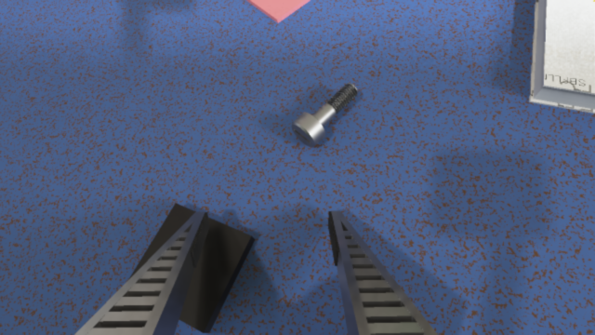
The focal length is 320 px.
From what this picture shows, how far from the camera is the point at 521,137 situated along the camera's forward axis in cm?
17.9

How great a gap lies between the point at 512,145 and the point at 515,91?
0.126ft

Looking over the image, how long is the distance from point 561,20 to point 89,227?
12.05 inches

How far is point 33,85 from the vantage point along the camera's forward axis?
245mm

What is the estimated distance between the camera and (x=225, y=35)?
0.24 metres

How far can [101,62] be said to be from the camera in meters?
0.25

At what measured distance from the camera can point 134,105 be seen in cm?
22.4

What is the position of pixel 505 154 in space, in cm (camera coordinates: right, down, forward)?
(11.4, -0.7, 17.6)

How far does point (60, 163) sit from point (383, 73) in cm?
21.9

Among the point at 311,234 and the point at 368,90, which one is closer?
the point at 311,234

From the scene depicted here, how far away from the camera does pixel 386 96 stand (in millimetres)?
202

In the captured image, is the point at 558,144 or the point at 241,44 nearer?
the point at 558,144

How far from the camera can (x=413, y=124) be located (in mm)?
191

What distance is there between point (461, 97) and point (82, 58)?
279mm

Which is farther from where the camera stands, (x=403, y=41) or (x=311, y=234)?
(x=403, y=41)

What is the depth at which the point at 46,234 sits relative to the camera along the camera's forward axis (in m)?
0.19

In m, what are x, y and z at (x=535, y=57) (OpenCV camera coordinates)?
(0.149, -0.069, 0.201)
